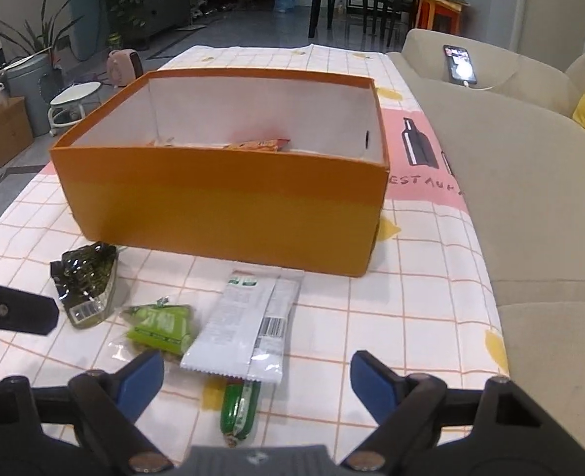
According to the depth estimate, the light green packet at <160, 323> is 9.1 inches from the camera.
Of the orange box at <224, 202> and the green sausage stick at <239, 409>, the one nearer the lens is the green sausage stick.
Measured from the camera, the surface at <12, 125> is 51.7 inches away.
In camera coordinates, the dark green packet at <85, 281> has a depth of 11.4 inches.
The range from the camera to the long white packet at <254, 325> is 9.8 inches.
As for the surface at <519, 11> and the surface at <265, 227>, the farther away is the surface at <519, 11>.
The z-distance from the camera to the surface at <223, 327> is 9.6 inches.
